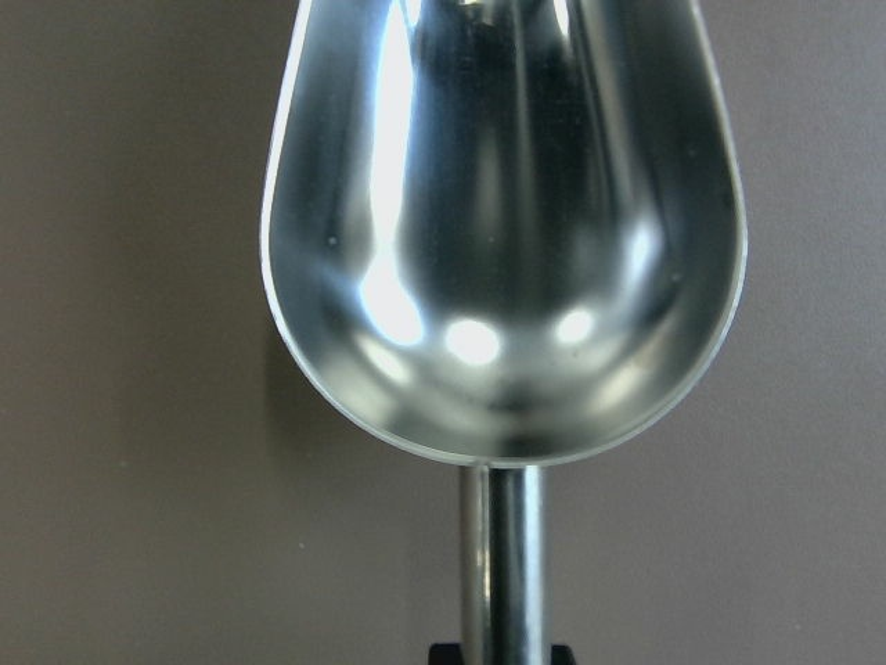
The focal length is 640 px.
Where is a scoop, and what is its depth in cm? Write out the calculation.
Position in the image: (505, 245)
Endpoints: (281, 332), (724, 332)
Size in pixels = 724 - 281 = 443 px
Real size ~ 10.1 cm
Distance from the camera = focal length * real size / size in pixels = 640 * 10.1 / 443 = 14.6 cm
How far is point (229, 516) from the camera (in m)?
0.18
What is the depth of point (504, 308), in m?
0.14
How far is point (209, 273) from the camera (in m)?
0.18
